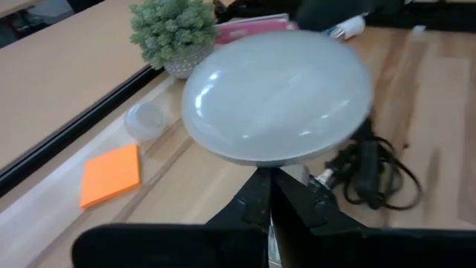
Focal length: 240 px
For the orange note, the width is 0.076 m.
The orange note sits 0.310 m from the camera.
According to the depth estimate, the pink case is 0.489 m from the camera.
